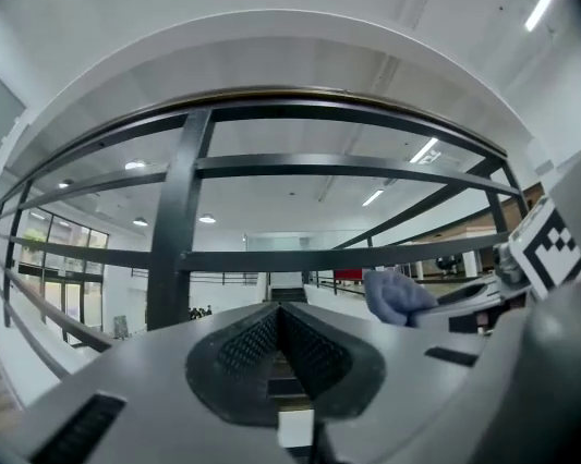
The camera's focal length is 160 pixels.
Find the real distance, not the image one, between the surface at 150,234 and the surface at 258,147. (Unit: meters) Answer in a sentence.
That's roughly 6.56 m.
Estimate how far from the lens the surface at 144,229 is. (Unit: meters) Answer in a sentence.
It's roughly 6.03 m from the lens.
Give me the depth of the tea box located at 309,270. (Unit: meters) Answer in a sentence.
I can't spot any tea box.
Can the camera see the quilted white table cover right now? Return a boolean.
False
